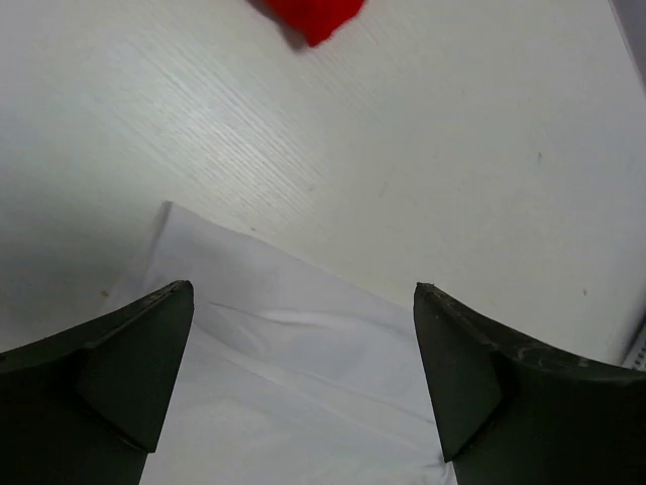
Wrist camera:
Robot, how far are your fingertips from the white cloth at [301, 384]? ~196 millimeters.
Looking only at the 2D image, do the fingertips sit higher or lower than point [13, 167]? Lower.
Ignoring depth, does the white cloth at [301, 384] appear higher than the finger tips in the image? No.
